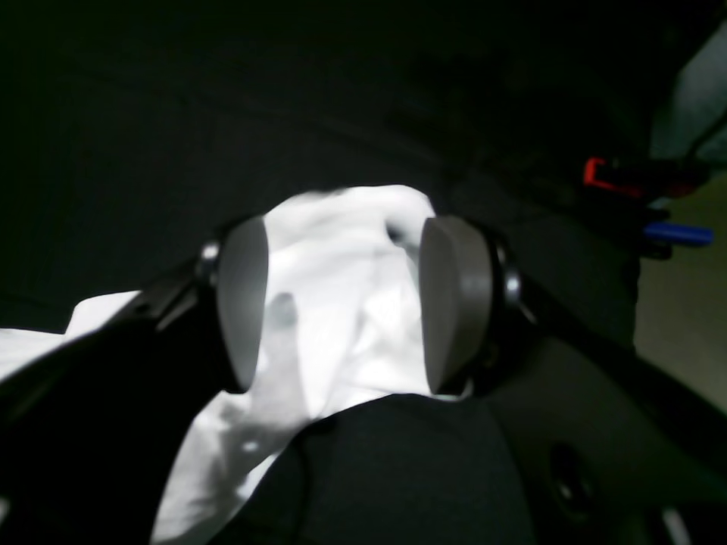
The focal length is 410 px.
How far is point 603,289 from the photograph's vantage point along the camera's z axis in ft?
1.155

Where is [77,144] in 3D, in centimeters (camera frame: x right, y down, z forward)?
(-24.5, -10.9, 34.6)

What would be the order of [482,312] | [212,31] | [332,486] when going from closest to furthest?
[482,312]
[332,486]
[212,31]

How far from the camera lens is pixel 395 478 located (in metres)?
0.293

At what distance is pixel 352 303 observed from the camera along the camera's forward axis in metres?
0.298

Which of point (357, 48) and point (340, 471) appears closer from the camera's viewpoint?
point (340, 471)

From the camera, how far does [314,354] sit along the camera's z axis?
289 millimetres

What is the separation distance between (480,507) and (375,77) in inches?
14.77

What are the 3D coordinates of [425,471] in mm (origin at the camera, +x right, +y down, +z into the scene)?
(45, 144, 296)

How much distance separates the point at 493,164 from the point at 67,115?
14.98 inches

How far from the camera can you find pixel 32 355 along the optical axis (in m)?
0.286

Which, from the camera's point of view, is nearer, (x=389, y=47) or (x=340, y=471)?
(x=340, y=471)

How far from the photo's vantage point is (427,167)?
1.219ft

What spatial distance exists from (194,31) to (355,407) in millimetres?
378

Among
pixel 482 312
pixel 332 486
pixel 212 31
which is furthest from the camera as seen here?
pixel 212 31

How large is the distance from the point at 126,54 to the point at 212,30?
83 millimetres

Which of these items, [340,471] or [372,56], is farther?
[372,56]

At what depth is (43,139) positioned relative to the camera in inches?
13.59

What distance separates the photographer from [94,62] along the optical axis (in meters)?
0.372

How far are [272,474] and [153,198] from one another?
238 mm

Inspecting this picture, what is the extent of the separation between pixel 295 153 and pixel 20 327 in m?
0.253

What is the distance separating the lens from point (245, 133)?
1.195 ft

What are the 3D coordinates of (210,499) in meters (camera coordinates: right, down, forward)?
(-0.098, 0.146, 0.258)
